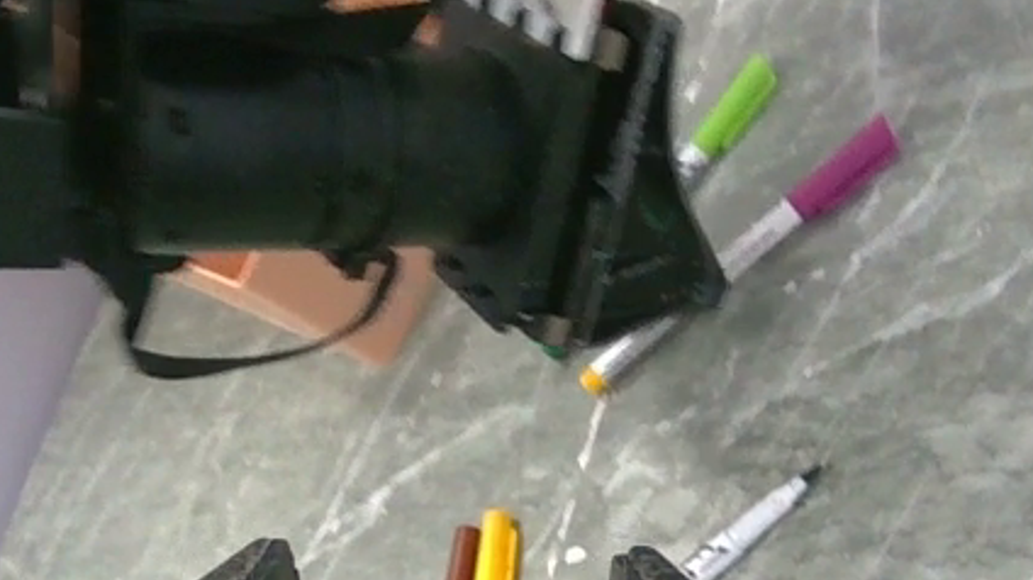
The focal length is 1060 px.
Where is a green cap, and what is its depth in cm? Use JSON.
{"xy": [751, 88], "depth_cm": 40.6}
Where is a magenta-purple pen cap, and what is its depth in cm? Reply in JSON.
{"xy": [866, 152], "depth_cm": 36.0}
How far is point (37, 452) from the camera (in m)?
0.775
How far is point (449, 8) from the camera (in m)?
0.298
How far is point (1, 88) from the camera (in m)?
0.232
